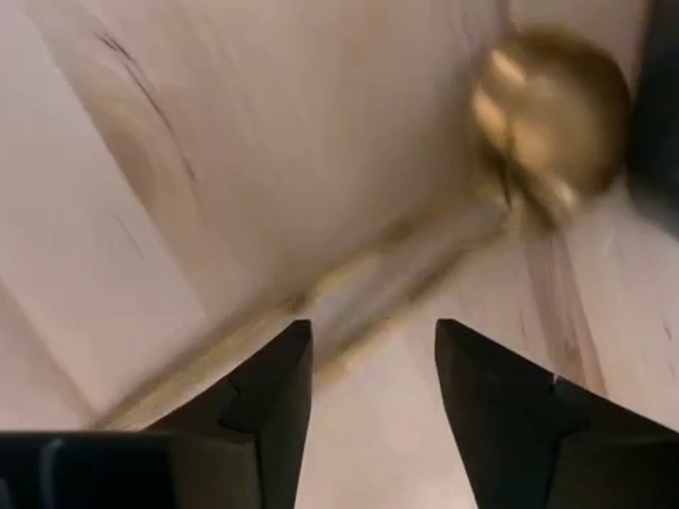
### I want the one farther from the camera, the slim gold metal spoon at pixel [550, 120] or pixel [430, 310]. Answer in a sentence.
Of the two, the slim gold metal spoon at pixel [550, 120] and pixel [430, 310], the farther is pixel [430, 310].

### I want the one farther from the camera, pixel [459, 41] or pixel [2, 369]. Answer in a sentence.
Of the two, pixel [459, 41] and pixel [2, 369], the farther is pixel [2, 369].

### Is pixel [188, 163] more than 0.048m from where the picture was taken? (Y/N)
Y.

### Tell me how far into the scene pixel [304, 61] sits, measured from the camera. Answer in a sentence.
Seen from the camera, pixel [304, 61] lies at a depth of 0.100m.

